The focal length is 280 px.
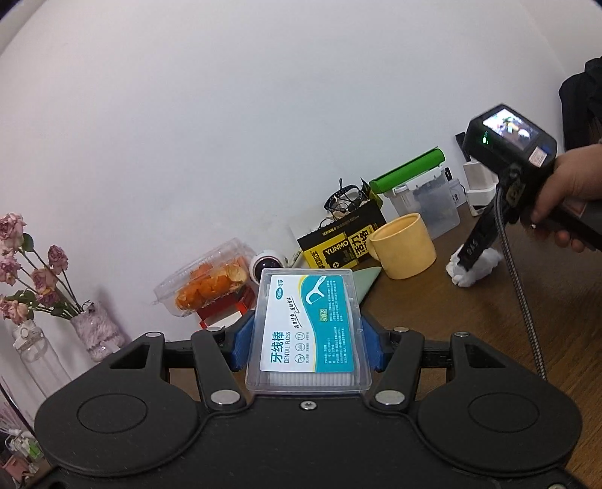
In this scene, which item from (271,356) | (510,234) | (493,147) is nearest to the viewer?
(271,356)

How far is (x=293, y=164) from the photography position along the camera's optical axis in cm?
64.2

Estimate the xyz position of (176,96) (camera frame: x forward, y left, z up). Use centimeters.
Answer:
(59.2, 35.1, 39.3)

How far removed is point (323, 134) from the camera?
63.0 centimetres

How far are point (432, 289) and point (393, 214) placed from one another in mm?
322

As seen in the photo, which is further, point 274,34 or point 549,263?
point 274,34

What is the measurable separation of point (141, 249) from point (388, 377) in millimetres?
764

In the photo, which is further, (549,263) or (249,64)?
(249,64)

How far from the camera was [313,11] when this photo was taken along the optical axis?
1.795 ft

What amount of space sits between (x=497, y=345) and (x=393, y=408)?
0.24 metres

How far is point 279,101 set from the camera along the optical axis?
0.61 m

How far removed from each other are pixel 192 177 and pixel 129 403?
2.198 ft

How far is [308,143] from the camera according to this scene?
63.3 cm

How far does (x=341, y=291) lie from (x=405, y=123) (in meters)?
0.63

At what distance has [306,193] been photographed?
65.6 cm

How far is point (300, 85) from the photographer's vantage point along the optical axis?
0.60 meters

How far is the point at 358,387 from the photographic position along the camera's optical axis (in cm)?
10.3

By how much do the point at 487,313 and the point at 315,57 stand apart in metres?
0.66

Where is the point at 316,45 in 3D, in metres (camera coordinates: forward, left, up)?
(0.574, -0.013, 0.512)

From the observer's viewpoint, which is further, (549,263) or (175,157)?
(175,157)

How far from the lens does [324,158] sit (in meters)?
0.64

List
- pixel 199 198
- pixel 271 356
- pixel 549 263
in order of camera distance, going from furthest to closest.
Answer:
pixel 199 198
pixel 549 263
pixel 271 356

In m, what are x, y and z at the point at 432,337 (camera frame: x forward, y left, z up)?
(0.288, -0.139, -0.102)
